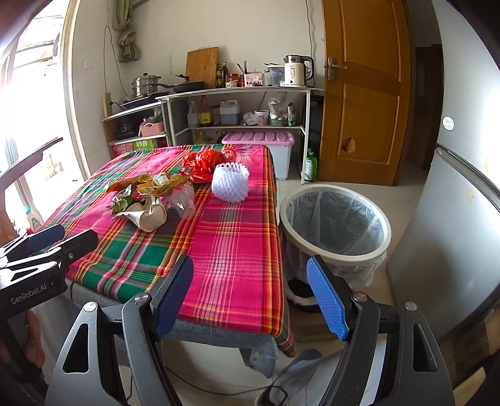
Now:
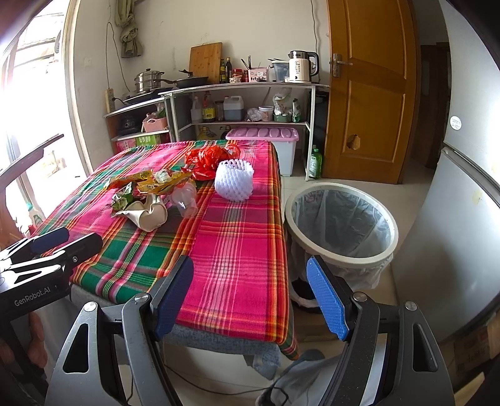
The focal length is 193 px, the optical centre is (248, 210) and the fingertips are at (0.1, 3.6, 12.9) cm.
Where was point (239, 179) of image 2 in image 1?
[235, 182]
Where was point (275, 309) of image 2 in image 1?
[270, 303]
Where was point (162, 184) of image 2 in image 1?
[161, 187]
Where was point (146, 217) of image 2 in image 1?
[146, 218]
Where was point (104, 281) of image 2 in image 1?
[105, 279]
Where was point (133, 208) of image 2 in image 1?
[133, 209]
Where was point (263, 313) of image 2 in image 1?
[259, 306]
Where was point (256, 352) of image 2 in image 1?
[253, 345]
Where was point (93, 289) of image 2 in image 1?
[94, 287]
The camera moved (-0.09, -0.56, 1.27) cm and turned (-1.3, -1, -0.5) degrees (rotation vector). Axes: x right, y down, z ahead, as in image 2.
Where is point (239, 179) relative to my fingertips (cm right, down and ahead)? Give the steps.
Same point in image 1: (235, 182)
Lens distortion: small
With the camera's turn undone = (235, 182) rotated by (1.3, 1, 0.5) degrees = (239, 177)
Shift in y = 177 - 179 = -2 px, too small to triangulate
Depth by eye: about 29.7 cm
Right of the camera = (x - centre x) * depth / focal length = (239 - 248) * 29.7 / 193 = -1.4 cm
Down from the camera = (y - centre y) * depth / focal length = (179 - 210) * 29.7 / 193 = -4.8 cm
From the fingertips = (right, down, depth) - fingertips = (-1.4, -4.8, 29.7) - (0.1, 3.6, 12.9) = (-1.5, -8.4, 16.8) cm
Would the fingertips close on that exact spot? no
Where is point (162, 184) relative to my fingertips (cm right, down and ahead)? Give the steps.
Same point in image 1: (161, 187)
Lens distortion: small
With the camera's turn undone = (161, 187) rotated by (1.3, 1, 0.5) degrees = (165, 182)
Shift in x = 165 - 162 = 3 px, too small to triangulate
Depth by eye: about 28.3 cm
Right of the camera: about -13.6 cm
Down from the camera: about -4.0 cm
From the fingertips = (right, down, depth) - fingertips = (-13.6, -4.0, 28.3) - (0.1, 3.6, 12.9) = (-13.7, -7.6, 15.4) cm
Would the fingertips close on that exact spot? no
